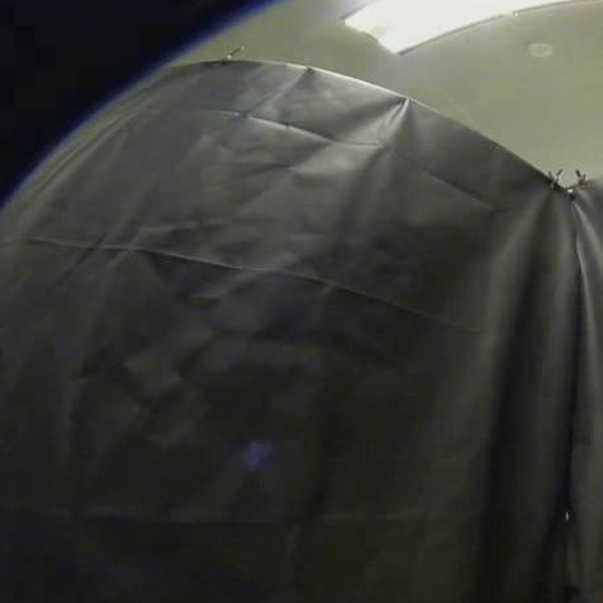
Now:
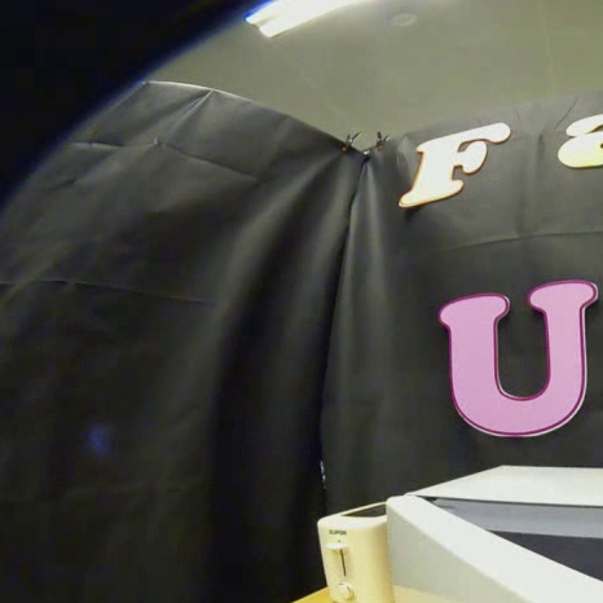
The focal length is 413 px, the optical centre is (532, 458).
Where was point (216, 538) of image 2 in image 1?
[477, 572]
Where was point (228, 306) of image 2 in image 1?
[494, 337]
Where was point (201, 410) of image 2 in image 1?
[474, 441]
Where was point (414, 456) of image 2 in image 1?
out of view
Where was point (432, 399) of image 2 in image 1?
out of view
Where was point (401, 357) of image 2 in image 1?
out of view
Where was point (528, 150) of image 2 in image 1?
out of view
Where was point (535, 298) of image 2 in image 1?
out of view
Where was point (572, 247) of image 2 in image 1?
out of view
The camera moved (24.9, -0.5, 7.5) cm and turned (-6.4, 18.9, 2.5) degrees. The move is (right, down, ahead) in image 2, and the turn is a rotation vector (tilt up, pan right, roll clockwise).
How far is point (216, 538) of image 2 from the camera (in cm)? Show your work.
In image 1: (477, 572)
Lens distortion: too large to triangulate
Depth by eye ≈ 56.3 cm
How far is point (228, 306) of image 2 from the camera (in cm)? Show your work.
In image 1: (494, 337)
Lens distortion: too large to triangulate
Depth by eye ≈ 56.6 cm
